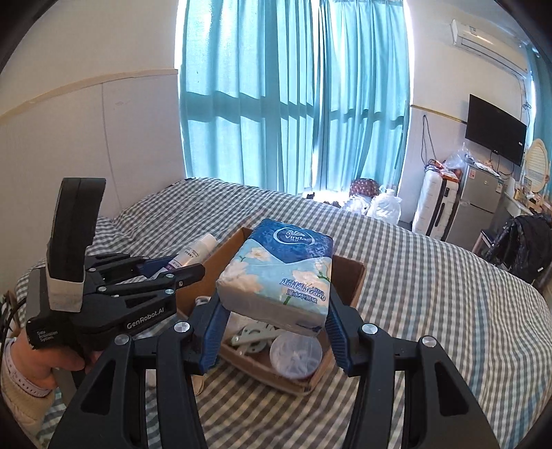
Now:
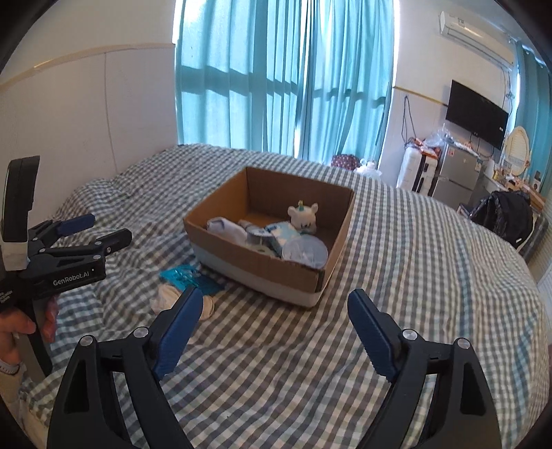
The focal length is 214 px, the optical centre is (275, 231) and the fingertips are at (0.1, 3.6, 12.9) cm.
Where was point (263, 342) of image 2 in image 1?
[249, 423]
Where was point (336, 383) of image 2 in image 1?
out of view
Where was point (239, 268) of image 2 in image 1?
[226, 358]
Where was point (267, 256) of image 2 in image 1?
[253, 360]
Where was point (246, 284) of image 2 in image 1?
[236, 366]
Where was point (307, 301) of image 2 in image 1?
[297, 394]
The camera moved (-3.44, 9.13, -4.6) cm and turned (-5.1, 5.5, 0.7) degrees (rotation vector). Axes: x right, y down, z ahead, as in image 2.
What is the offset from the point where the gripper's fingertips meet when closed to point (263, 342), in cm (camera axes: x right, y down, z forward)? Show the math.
Match in image 1: (249, 423)
Lens distortion: too large to triangulate
Depth: about 26.3 cm
Right of the camera: about -1.7 cm
Down from the camera: about 15.0 cm
Offset = (right, down, depth) - fingertips = (-1.7, 15.0, 26.3) - (0.1, 3.6, 12.9) = (-1.8, 11.4, 13.4) cm
Between the fingers? no
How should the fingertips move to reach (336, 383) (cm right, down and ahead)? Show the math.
Match in image 1: out of view, so can't triangulate
Depth: about 19.2 cm
Right of the camera: about 7.0 cm
Down from the camera: about 17.4 cm
Offset = (right, down, depth) - fingertips = (7.0, 17.4, 19.2) - (0.1, 3.6, 12.9) = (6.9, 13.8, 6.3) cm
Between the fingers? no
